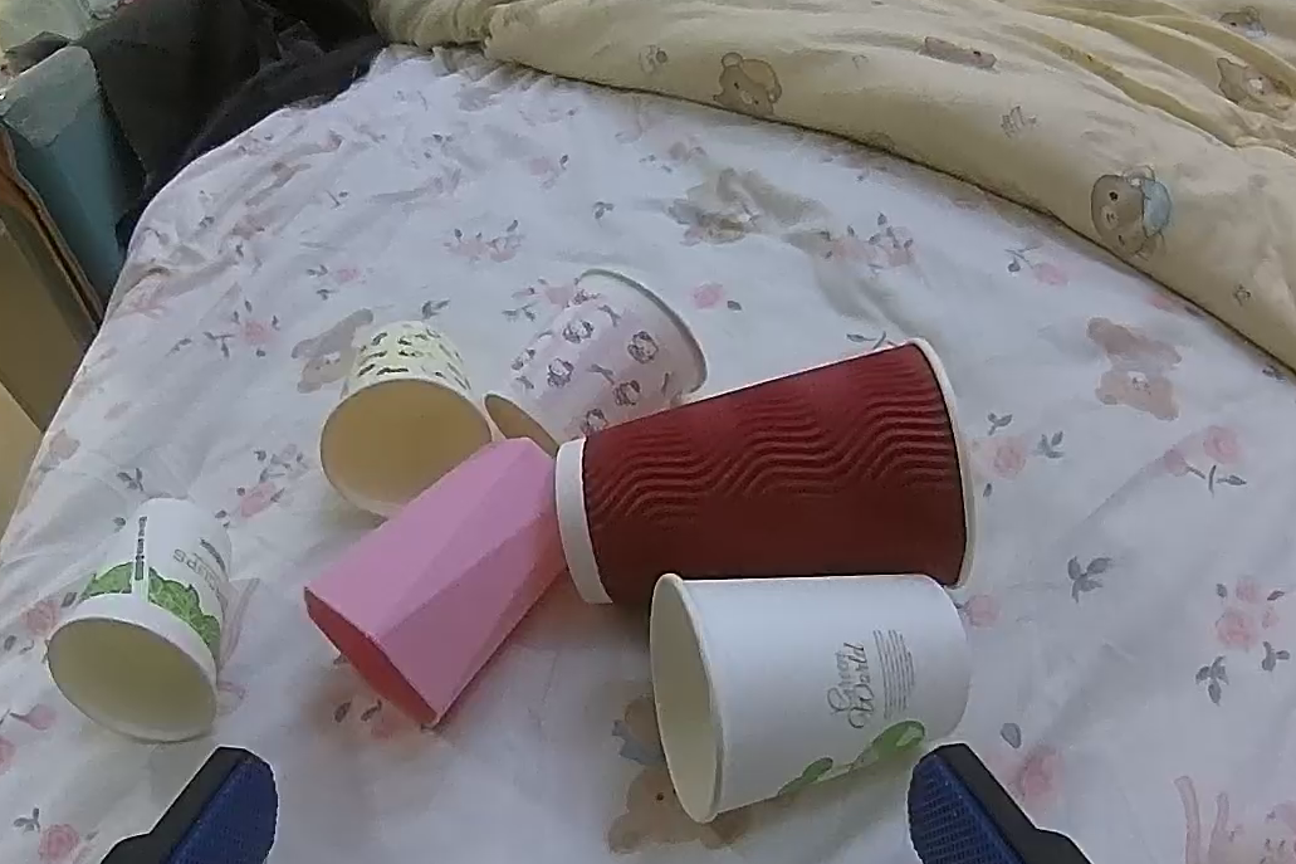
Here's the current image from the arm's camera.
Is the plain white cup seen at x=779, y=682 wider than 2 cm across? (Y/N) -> Y
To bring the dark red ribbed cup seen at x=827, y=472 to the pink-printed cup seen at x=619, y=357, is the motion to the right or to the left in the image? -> left
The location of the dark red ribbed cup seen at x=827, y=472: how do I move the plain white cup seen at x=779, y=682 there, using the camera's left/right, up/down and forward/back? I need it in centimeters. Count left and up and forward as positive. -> (-2.4, 5.5, 3.8)
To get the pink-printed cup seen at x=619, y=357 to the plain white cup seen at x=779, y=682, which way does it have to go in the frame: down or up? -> down
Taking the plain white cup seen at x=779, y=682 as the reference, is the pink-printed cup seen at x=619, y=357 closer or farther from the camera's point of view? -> farther
